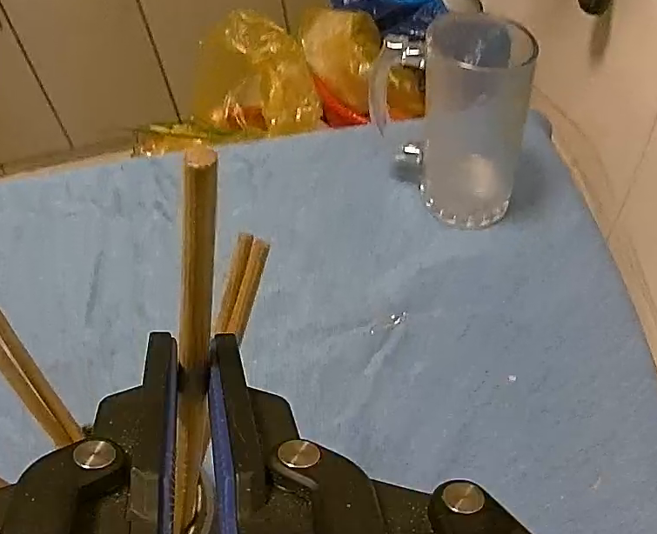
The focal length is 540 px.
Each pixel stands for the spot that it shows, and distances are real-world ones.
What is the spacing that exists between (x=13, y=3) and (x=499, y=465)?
1.432m

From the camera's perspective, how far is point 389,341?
1.204 feet

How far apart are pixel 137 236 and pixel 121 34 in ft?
3.486

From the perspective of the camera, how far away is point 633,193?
1.745 ft

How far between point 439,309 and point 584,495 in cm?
17.0

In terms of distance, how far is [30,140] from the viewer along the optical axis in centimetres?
145.8

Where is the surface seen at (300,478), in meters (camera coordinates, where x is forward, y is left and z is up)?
(0.080, 0.003, -0.033)

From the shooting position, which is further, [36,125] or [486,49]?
[36,125]

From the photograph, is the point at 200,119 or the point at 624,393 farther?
the point at 200,119

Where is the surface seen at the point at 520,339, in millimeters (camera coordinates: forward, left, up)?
(361, -139, -52)

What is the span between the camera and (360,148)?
48.1 cm

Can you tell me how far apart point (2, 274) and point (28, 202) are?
90mm

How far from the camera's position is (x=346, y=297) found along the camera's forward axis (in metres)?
0.389

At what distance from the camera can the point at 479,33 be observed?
1.120 ft

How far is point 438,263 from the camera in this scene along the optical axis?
1.320ft

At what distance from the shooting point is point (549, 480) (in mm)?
301

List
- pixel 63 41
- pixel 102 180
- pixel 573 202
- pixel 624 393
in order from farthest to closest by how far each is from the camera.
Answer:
pixel 63 41 > pixel 102 180 > pixel 573 202 > pixel 624 393
